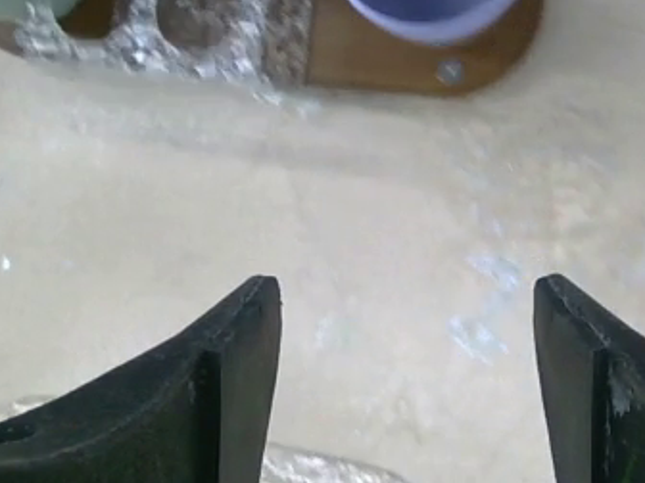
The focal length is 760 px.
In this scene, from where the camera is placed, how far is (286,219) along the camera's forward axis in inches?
16.59

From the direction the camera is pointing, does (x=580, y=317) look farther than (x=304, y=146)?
No

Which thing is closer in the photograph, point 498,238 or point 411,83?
point 411,83

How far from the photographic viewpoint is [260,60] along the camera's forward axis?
1.005ft

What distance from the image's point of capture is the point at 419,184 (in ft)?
1.328

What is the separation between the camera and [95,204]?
1.449 feet

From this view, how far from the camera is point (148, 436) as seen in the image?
8.0 centimetres

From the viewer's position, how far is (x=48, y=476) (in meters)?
0.059

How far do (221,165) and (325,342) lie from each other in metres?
0.113

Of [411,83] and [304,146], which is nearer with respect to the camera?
[411,83]

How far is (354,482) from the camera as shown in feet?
1.416

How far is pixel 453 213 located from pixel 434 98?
0.063m

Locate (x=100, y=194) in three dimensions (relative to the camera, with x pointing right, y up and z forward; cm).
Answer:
(-12.3, 2.7, 44.0)

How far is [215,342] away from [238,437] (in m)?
0.018

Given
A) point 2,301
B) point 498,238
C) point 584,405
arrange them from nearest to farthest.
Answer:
point 584,405
point 498,238
point 2,301

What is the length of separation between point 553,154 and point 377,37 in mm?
112

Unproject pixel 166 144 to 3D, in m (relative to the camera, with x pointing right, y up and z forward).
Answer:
(-0.086, 0.054, 0.429)

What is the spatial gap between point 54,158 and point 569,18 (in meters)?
0.295

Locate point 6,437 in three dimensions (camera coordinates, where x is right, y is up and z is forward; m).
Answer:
(-0.030, -0.019, 0.077)

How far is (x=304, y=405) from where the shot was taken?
0.432 meters

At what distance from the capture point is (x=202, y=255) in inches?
17.05

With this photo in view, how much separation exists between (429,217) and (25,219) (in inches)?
9.07

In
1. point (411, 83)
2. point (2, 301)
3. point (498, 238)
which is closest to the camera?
point (411, 83)
